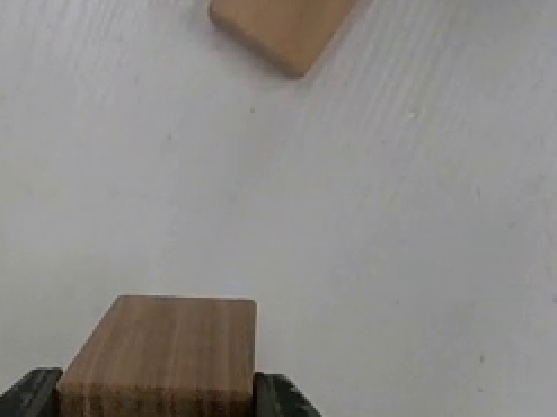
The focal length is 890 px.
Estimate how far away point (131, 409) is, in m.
0.14
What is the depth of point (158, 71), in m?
0.23
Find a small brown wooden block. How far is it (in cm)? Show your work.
Location: (154, 395)
Opposite edges: (60, 383), (251, 390)
Size in pixels = √((251 - 60)² + (390 - 383)²) = 191 px
Actual size ≈ 3.0 cm
Distance = focal length · actual size / size in pixels = 890 · 3.0 / 191 = 14.0 cm
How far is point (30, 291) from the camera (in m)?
0.24
